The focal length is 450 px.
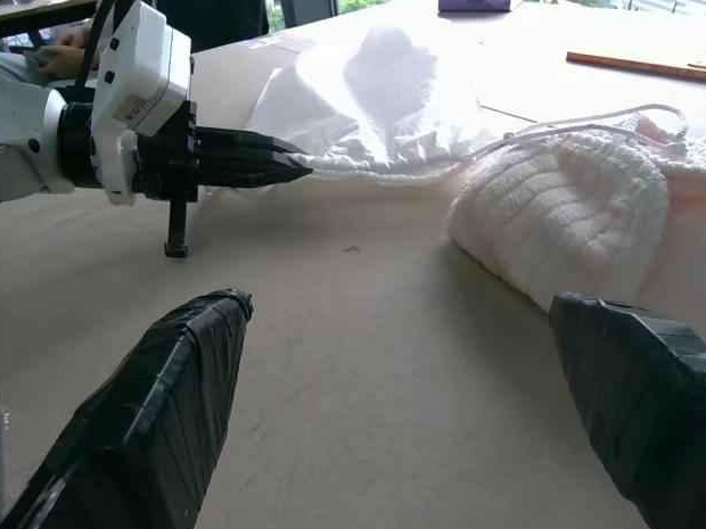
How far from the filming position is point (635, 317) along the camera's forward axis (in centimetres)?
7.4

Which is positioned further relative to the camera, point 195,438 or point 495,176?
point 495,176

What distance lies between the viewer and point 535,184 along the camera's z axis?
0.652 ft

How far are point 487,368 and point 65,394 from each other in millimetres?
179

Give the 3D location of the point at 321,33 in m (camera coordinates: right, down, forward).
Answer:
(-0.049, -0.359, 0.694)

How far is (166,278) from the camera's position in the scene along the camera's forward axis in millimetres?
247

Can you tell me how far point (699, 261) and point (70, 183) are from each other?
29.2cm

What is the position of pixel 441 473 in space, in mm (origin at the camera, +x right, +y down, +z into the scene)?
(29, 70, 150)

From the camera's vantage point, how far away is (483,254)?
8.50 inches

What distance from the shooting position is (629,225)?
162mm

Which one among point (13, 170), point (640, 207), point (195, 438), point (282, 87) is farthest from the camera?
point (282, 87)

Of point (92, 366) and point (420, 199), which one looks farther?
point (420, 199)

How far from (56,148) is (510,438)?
25.3 cm

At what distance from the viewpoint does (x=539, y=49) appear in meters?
0.52

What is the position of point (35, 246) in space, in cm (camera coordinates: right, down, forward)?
(-20.5, -1.2, 28.7)

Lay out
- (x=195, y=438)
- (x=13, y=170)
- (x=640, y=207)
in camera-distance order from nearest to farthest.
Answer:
(x=195, y=438) → (x=640, y=207) → (x=13, y=170)

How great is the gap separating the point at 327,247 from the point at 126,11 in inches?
6.13

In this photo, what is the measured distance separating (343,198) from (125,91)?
138 millimetres

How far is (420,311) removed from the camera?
20.8 cm

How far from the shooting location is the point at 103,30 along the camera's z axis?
22.9 cm

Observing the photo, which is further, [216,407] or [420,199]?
[420,199]

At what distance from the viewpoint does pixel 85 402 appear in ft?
0.20

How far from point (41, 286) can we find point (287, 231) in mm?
143
